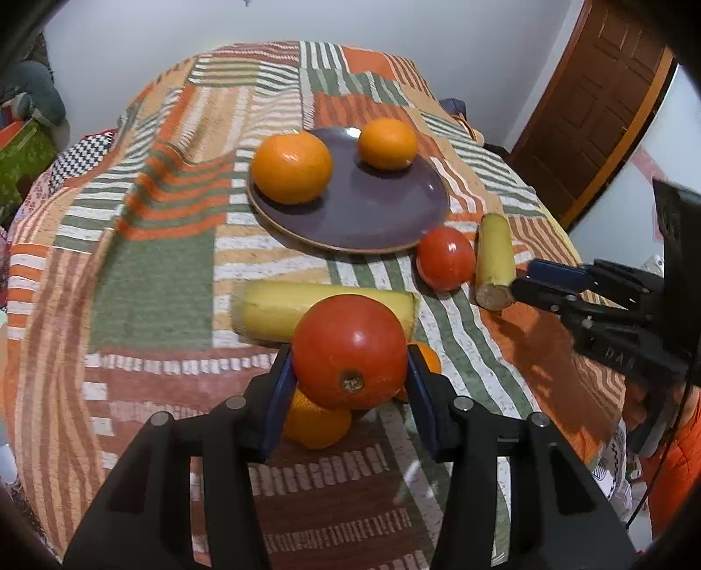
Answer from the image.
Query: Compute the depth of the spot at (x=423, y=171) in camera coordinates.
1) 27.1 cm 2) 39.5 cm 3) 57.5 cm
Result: 1)
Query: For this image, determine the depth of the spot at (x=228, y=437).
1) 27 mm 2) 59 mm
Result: 2)
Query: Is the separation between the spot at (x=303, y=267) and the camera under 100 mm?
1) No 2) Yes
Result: 1)
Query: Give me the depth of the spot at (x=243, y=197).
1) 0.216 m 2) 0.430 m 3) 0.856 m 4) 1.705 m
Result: 1)
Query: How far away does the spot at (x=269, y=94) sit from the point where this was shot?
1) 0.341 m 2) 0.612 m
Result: 1)
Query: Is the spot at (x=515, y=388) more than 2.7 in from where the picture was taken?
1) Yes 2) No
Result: 1)
